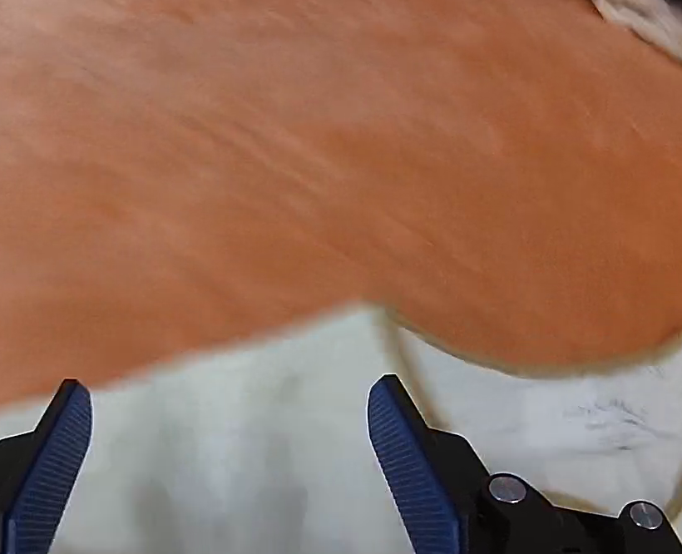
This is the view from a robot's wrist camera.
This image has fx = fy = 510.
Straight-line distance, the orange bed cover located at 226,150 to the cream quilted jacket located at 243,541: 8.3 inches.
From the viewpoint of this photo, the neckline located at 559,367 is 7.9 inches away.
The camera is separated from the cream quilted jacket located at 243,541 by 5.0 inches.
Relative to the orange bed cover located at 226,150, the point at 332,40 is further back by 5.1 inches.
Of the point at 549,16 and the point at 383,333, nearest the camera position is the point at 383,333.
